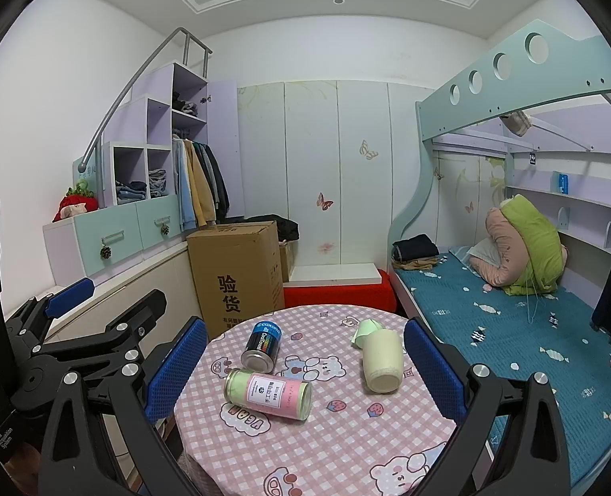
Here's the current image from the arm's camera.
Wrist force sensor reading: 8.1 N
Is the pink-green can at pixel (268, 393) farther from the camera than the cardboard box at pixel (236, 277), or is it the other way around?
cardboard box
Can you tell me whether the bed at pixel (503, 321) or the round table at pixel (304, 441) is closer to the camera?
round table
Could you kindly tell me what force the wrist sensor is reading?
The wrist force sensor is reading 8.1 N.
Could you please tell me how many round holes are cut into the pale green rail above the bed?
Four round holes
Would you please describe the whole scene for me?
This is a bedroom with a round table in the foreground, covered by a pink checked cloth and holding a few containers. A bed with teal bedding and a pale green frame is on the right, while purple and green storage units with hanging clothes are on the left. Robot grippers with blue pads reach in from the lower edges of the view.
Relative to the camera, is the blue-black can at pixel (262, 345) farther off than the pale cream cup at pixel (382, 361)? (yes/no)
Yes.
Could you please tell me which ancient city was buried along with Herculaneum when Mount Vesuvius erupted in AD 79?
Pompeii was buried along with Herculaneum by the eruption.
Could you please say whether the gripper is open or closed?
Open
